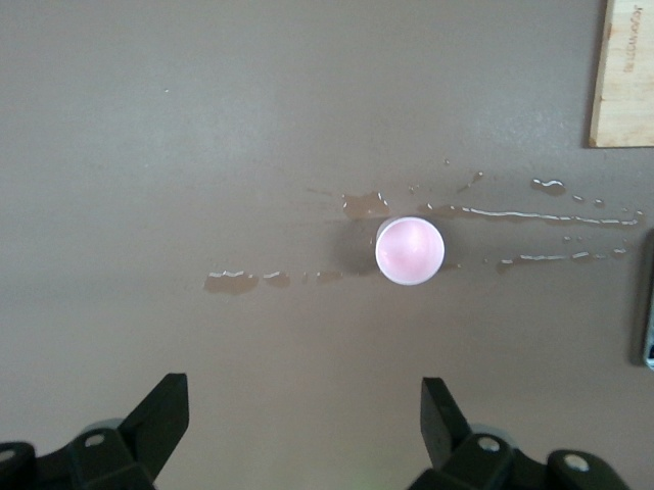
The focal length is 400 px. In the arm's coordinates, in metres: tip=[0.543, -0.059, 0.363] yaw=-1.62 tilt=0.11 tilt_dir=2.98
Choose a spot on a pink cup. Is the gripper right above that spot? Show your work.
Pink cup: pixel (423, 249)
Going straight down, the gripper lands at: (325, 242)
Offset right in the image ≈ 0.119 m
Offset up in the image ≈ -0.001 m
Image right, in the arm's axes = (cos(yaw), sin(yaw)) = (cos(-1.62), sin(-1.62)) = (-0.049, -0.999)
Image up, in the arm's axes = (-sin(yaw), cos(yaw)) = (0.999, -0.049)
Move = offset right * image right + offset up * image up = 0.119 * (-0.049, -0.999) + (-0.001) * (0.999, -0.049) = (-0.007, -0.119) m
Target = tip + move = (0.543, -0.059) + (-0.007, -0.119) = (0.536, -0.178) m
Distance to move = sqrt((-0.007)^2 + (-0.119)^2) = 0.119 m
Lined up (within 0.02 m)? 0.119 >= 0.02, so no
